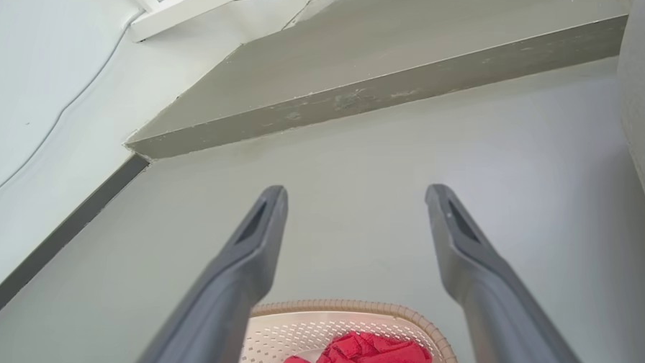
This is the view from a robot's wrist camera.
| range to the surface at (562,313) | 36.4 centimetres |
| farther from lens, the surface at (379,159) or the surface at (37,292) | the surface at (37,292) |
| depth to the surface at (126,321) | 67.1 centimetres |
| nearer the camera, the surface at (612,46) or the surface at (279,40) | the surface at (612,46) |
| the surface at (504,83) depth estimate | 54.2 centimetres |
| distance the surface at (37,292) to the surface at (562,313) | 105.8 centimetres |
| direct distance the surface at (126,321)–the surface at (504,83) | 78.9 centimetres |
